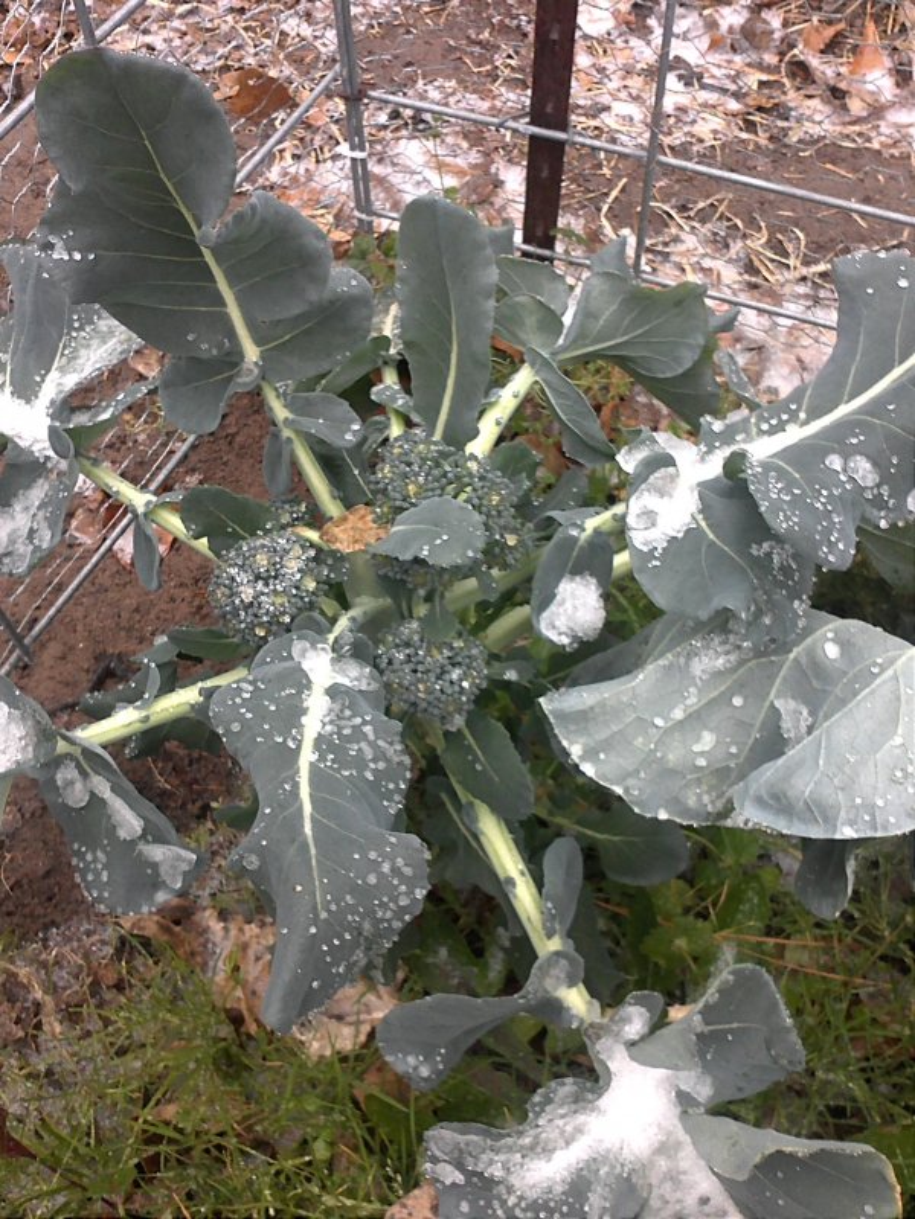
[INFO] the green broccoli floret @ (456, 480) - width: 9.3 cm
